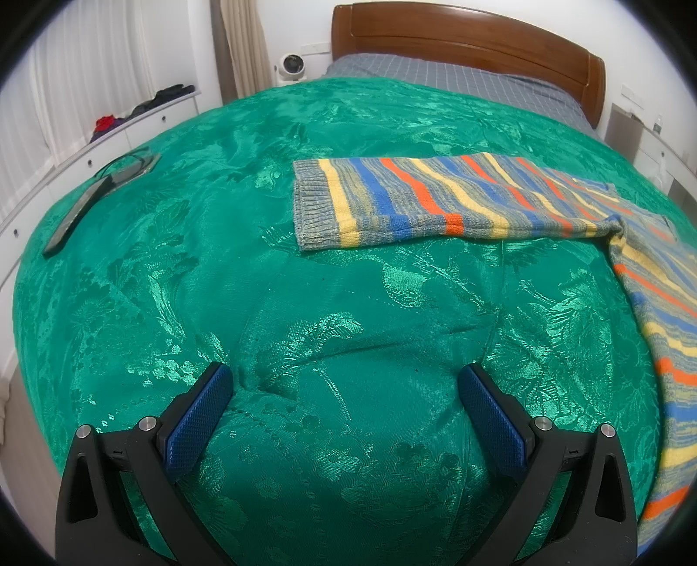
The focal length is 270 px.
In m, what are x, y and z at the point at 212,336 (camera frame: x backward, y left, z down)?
(-0.106, 0.058, 0.021)

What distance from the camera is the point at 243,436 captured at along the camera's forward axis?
8.0 centimetres

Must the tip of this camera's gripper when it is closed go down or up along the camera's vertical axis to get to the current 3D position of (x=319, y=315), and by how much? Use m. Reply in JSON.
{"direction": "up", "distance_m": 0.024}

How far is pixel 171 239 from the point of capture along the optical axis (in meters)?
0.150

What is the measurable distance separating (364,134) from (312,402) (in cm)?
27.3

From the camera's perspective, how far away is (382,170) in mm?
196

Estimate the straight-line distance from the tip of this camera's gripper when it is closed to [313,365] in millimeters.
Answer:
34

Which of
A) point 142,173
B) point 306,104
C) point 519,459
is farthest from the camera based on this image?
point 306,104

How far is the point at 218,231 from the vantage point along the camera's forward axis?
0.153 meters

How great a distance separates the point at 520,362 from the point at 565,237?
12.3cm

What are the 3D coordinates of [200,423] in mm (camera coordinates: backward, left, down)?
(-73, 49, 46)

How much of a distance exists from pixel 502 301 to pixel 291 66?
2.140 m

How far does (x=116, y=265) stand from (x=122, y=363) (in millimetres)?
83

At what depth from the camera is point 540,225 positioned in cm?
14.3

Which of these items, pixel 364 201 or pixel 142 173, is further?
pixel 142 173

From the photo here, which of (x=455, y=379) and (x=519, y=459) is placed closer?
(x=519, y=459)

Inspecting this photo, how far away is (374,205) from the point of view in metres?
0.159

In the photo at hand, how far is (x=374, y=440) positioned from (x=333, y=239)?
0.100 meters

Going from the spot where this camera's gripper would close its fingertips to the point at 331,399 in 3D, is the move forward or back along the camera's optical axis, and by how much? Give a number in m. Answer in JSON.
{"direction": "back", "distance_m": 0.040}

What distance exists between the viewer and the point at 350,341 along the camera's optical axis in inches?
4.13

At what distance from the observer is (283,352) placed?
0.102 meters

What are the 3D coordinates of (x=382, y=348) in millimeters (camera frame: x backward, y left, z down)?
(-103, -14, 23)

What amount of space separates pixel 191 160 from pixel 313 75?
1.935 m

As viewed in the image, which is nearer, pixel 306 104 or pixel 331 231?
pixel 331 231

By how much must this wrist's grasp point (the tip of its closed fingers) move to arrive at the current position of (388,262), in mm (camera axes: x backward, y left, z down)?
(-3, -22, -48)

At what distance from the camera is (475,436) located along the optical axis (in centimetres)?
7.8

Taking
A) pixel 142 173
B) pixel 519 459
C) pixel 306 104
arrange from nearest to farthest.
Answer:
pixel 519 459 → pixel 142 173 → pixel 306 104
